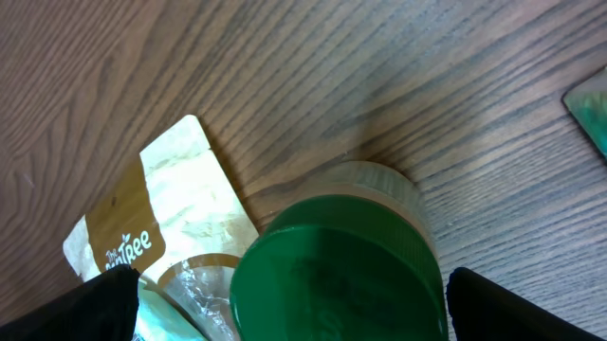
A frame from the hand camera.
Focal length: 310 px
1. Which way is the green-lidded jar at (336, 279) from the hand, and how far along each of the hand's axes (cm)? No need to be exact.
1 centimeter right, 1 centimeter up and 1 centimeter back
